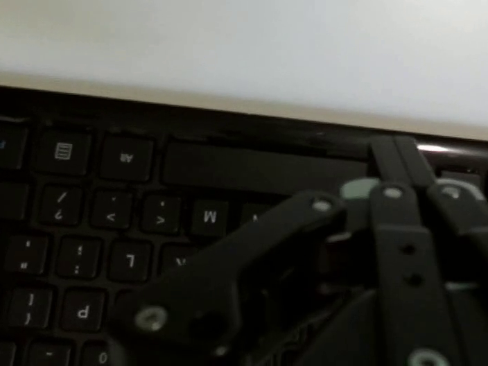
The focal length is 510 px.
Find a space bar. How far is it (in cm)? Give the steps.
Pixel: (265, 168)
Endpoints: (262, 192), (266, 152)
Apparent size = √((266 - 262)² + (192 - 152)²) = 40 px
Physical size ≈ 1.7 cm
Depth = focal length × physical size / apparent size = 510 × 1.7 / 40 = 21.7 cm
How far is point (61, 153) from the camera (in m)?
0.198
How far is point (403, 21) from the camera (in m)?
0.242
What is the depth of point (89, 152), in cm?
20.0
